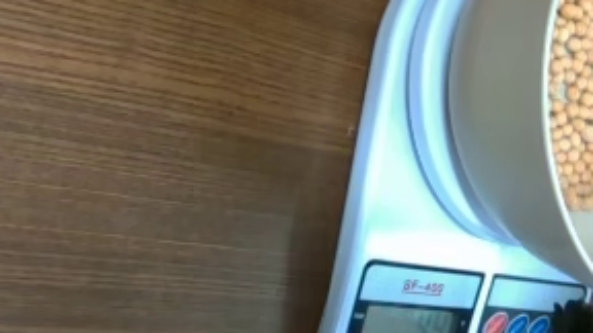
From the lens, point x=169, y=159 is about 250 mm away.
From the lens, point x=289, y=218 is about 278 mm away.
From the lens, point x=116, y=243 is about 243 mm away.
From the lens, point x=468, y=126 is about 238 mm away.
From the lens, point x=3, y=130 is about 220 mm away.
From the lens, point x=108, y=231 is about 241 mm away.
